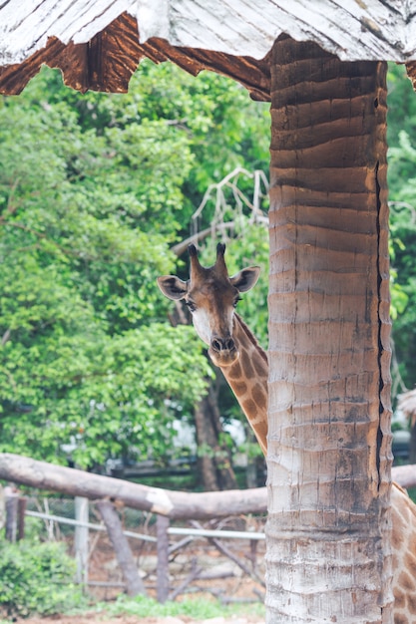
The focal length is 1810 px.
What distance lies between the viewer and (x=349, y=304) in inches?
205

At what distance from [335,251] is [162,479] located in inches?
1185

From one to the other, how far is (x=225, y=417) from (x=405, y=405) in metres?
18.9

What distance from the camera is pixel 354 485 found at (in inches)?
199

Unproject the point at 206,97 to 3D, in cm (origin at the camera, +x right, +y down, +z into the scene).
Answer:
(-3, -300, 2519)

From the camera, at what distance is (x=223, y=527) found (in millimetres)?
27484

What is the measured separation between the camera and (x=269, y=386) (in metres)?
5.48

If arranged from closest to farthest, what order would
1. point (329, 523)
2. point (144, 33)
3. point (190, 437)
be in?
point (144, 33) < point (329, 523) < point (190, 437)

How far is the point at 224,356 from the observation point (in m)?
7.39

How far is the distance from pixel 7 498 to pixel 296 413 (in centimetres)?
1493

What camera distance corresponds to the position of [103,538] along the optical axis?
27.6m

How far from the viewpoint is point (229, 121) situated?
26.2 m

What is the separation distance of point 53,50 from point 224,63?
4.10ft

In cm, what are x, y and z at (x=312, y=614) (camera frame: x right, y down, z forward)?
(29, 84, 500)

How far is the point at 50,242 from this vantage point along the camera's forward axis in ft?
68.6

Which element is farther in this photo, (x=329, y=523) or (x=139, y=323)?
(x=139, y=323)

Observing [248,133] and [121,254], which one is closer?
[121,254]

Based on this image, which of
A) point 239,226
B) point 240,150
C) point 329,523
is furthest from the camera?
point 240,150

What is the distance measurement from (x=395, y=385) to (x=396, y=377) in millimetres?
562

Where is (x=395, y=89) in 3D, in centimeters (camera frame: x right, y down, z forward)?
(341, -406, 3287)

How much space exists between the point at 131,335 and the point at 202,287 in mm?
14117

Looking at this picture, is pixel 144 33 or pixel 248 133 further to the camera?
pixel 248 133

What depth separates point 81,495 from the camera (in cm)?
1752
